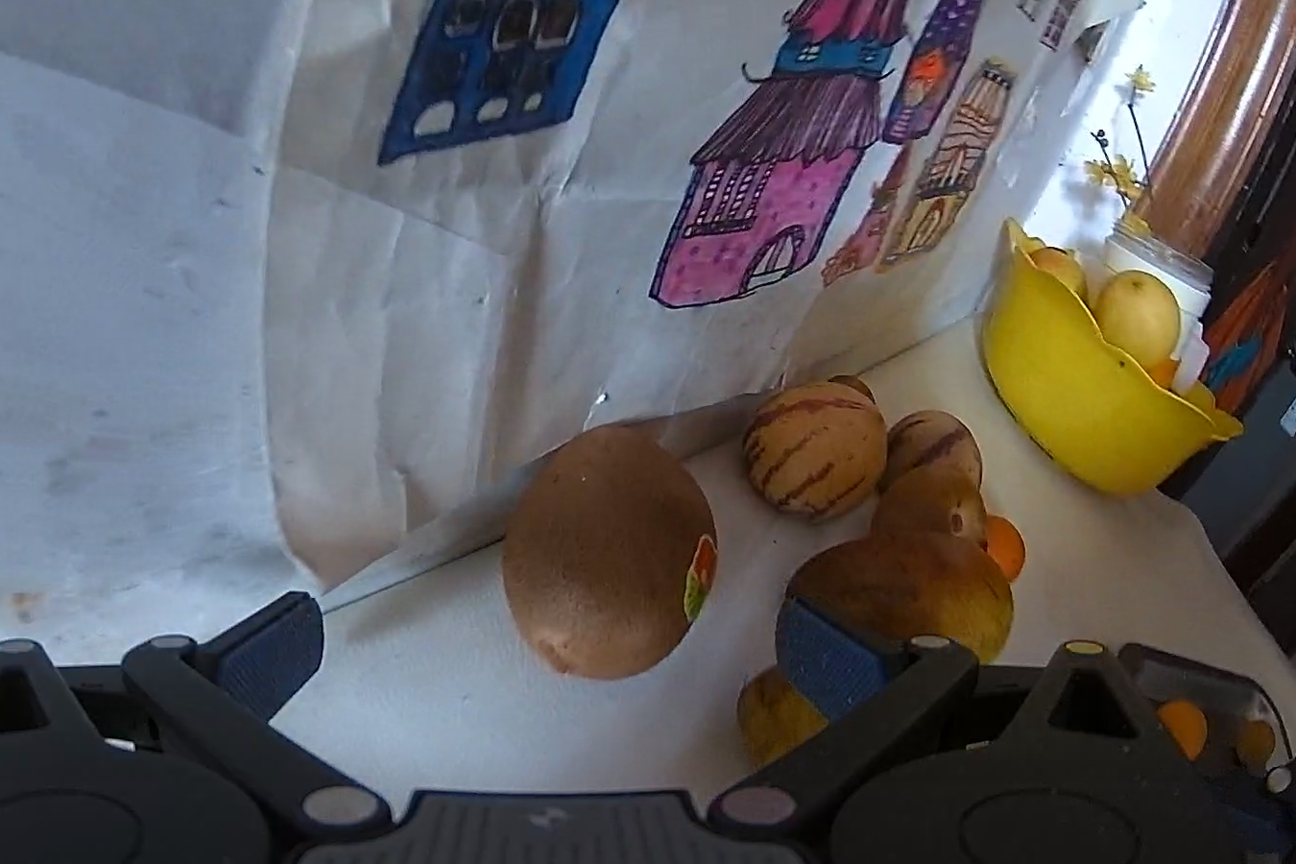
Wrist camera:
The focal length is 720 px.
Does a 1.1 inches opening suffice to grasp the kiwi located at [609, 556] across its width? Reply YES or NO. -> NO
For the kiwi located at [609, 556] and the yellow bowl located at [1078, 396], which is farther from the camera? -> The yellow bowl
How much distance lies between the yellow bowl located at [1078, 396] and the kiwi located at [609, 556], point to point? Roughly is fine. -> 0.35 metres
